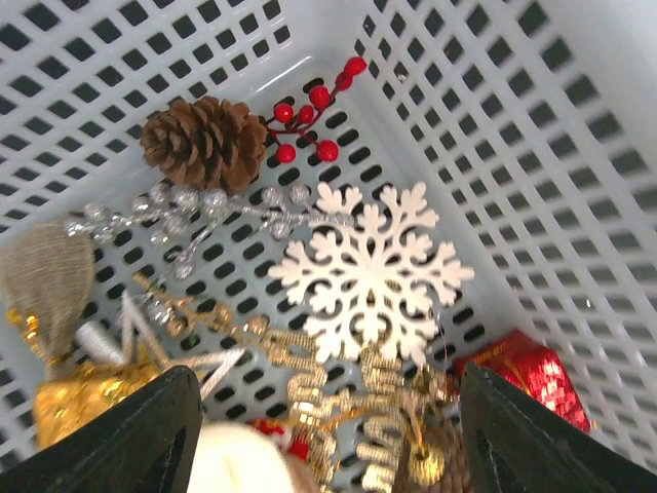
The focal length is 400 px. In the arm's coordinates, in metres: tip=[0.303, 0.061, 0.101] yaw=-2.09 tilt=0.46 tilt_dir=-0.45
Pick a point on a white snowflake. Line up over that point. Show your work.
White snowflake: pixel (370, 269)
Where the gripper would land: (340, 327)
Offset right in the picture ≈ 0.013 m
Offset up in the picture ≈ 0.024 m
Picture right, in the arm's axes = (cos(yaw), sin(yaw)) = (cos(-2.09), sin(-2.09)) = (-0.496, -0.868)
Picture up, in the arm's axes = (-sin(yaw), cos(yaw)) = (0.868, -0.496)
Move = offset right * picture right + offset up * picture up = 0.013 * (-0.496, -0.868) + 0.024 * (0.868, -0.496) = (0.014, -0.023) m
New position = tip + move = (0.303, 0.061) + (0.014, -0.023) = (0.317, 0.038) m
Length of the move = sqrt(0.014^2 + (-0.023)^2) = 0.027 m
Lined up already (within 0.02 m)? 0.027 >= 0.02, so no
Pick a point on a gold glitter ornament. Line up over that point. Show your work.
Gold glitter ornament: pixel (308, 380)
Where the gripper would land: (340, 327)
Offset right in the picture ≈ -0.015 m
Offset up in the picture ≈ -0.025 m
Picture right, in the arm's axes = (cos(yaw), sin(yaw)) = (cos(-2.09), sin(-2.09)) = (-0.496, -0.868)
Picture up, in the arm's axes = (-sin(yaw), cos(yaw)) = (0.868, -0.496)
Move = offset right * picture right + offset up * picture up = -0.015 * (-0.496, -0.868) + (-0.025) * (0.868, -0.496) = (-0.014, 0.025) m
New position = tip + move = (0.303, 0.061) + (-0.014, 0.025) = (0.289, 0.086) m
Length of the move = sqrt((-0.014)^2 + 0.025^2) = 0.029 m
Lined up already (within 0.02 m)? 0.029 >= 0.02, so no
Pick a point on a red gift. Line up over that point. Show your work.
Red gift: pixel (524, 375)
Where the gripper would land: (340, 327)
Offset right in the picture ≈ 0.067 m
Offset up in the picture ≈ -0.012 m
Picture right, in the arm's axes = (cos(yaw), sin(yaw)) = (cos(-2.09), sin(-2.09)) = (-0.496, -0.868)
Picture up, in the arm's axes = (-sin(yaw), cos(yaw)) = (0.868, -0.496)
Move = offset right * picture right + offset up * picture up = 0.067 * (-0.496, -0.868) + (-0.012) * (0.868, -0.496) = (-0.044, -0.052) m
New position = tip + move = (0.303, 0.061) + (-0.044, -0.052) = (0.259, 0.009) m
Length of the move = sqrt((-0.044)^2 + (-0.052)^2) = 0.068 m
Lined up already (within 0.02 m)? 0.068 >= 0.02, so no
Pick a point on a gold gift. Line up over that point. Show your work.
Gold gift: pixel (87, 395)
Where the gripper would land: (340, 327)
Offset right in the picture ≈ -0.088 m
Offset up in the picture ≈ -0.018 m
Picture right, in the arm's axes = (cos(yaw), sin(yaw)) = (cos(-2.09), sin(-2.09)) = (-0.496, -0.868)
Picture up, in the arm's axes = (-sin(yaw), cos(yaw)) = (0.868, -0.496)
Move = offset right * picture right + offset up * picture up = -0.088 * (-0.496, -0.868) + (-0.018) * (0.868, -0.496) = (0.028, 0.085) m
New position = tip + move = (0.303, 0.061) + (0.028, 0.085) = (0.331, 0.146) m
Length of the move = sqrt(0.028^2 + 0.085^2) = 0.089 m
Lined up already (within 0.02 m)? 0.089 >= 0.02, so no
